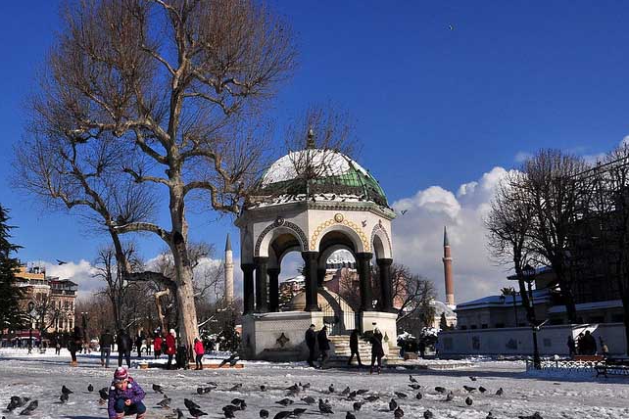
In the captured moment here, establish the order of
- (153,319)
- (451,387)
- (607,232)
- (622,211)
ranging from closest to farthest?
(451,387)
(622,211)
(607,232)
(153,319)

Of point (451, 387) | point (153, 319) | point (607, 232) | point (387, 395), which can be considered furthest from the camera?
point (153, 319)

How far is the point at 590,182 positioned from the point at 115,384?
34910 millimetres

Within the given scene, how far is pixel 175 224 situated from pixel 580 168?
2792 cm

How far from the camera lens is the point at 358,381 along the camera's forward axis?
1715 centimetres

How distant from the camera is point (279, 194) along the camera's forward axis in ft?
102

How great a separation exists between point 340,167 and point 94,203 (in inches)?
547

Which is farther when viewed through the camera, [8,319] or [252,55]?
[8,319]

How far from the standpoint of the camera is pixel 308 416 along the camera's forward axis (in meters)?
10.2

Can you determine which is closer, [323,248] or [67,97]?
[67,97]

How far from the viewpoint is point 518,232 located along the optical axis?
127ft

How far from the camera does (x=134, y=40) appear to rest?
21.8m

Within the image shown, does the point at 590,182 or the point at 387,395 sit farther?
the point at 590,182

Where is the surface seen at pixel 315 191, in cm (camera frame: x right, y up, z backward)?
(2, 87, -3182)

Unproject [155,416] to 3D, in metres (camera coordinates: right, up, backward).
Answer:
(-2.47, -3.22, -9.75)

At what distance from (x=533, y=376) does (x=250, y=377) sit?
8.71m

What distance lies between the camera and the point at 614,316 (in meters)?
44.3

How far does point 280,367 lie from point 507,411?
545 inches

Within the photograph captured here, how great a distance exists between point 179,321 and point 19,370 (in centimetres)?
577

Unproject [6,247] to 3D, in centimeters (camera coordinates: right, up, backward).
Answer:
(-2026, -245, -4073)

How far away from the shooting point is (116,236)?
77.3 ft

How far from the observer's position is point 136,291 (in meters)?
50.0

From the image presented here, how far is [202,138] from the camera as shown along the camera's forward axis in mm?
23207
